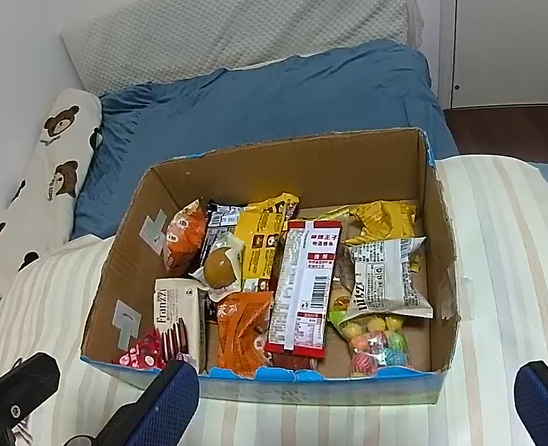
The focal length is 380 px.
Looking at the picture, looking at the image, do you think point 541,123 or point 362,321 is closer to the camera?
point 362,321

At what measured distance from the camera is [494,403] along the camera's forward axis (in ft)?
0.962

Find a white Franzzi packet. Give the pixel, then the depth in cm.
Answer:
(180, 314), 41.4 cm

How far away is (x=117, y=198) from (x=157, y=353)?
34.80 inches

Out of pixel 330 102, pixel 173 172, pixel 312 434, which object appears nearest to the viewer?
pixel 312 434

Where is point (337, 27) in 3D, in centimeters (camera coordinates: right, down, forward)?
(22.3, -80.4, 141.8)

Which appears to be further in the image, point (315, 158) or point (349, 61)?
point (349, 61)

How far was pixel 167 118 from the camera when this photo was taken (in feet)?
4.650

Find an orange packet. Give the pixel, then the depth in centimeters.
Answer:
[242, 329], 39.0 centimeters

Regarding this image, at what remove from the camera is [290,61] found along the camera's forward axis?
4.844 ft

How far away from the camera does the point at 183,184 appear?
0.512m

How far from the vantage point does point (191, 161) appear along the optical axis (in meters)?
0.477

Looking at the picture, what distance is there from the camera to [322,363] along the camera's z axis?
376 mm

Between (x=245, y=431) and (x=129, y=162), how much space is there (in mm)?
1123

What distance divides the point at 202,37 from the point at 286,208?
4.305ft

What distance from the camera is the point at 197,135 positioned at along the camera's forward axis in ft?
4.201

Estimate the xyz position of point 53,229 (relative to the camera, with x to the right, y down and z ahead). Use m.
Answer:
(-0.673, 0.006, 1.026)

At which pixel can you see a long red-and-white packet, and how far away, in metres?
(305, 289), 0.396 metres

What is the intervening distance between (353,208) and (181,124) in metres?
1.036

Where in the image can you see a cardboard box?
(436, 229)

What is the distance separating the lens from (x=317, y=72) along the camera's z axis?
1.365 meters

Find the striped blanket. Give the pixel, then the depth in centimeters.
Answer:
(532, 279), 35.4 centimeters
